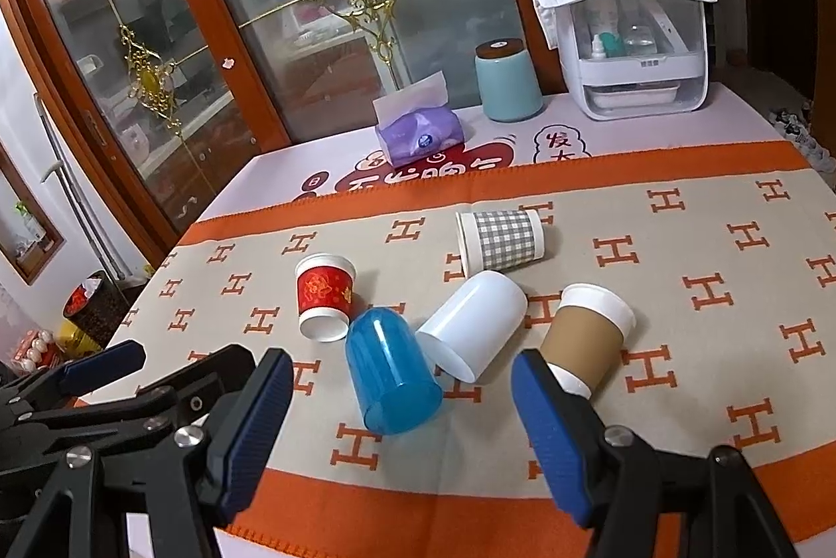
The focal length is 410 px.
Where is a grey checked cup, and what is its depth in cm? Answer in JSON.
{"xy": [502, 240], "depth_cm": 40.4}
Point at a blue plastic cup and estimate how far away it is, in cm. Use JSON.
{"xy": [389, 372], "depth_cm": 31.1}
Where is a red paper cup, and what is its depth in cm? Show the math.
Position in the image: (325, 296)
Opposite edges: (325, 254), (325, 342)
Size in pixels = 342 - 254 = 88 px
True size ≈ 9.9 cm
Distance = focal length × true size / size in pixels = 410 × 9.9 / 88 = 46.1 cm
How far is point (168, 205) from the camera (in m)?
1.354
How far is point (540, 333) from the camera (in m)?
0.366
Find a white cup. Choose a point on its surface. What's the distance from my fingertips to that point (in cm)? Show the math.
Where the fingertips would meet: at (405, 359), depth ≈ 12.9 cm
White cup: at (472, 326), depth ≈ 33.8 cm
Forward = object depth - fingertip depth = 33.8 - 12.9 = 20.9 cm
Right of the fingertips ≈ 5.9 cm
Down from the fingertips ≈ 3.0 cm
Straight-line distance = √(forward² + right² + down²) = √(20.9² + 5.9² + 3.0²) = 21.9 cm
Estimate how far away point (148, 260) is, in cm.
140.3
